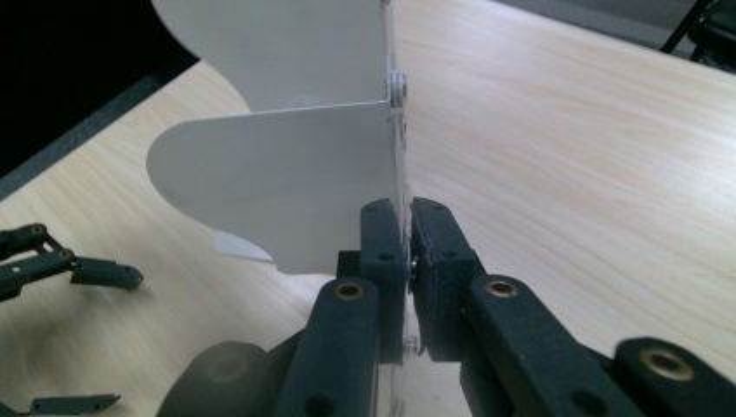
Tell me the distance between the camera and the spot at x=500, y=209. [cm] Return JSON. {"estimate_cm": 27.6}
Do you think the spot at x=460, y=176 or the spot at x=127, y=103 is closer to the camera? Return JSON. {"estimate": "spot at x=460, y=176"}
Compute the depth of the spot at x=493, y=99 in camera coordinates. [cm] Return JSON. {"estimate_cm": 33.6}
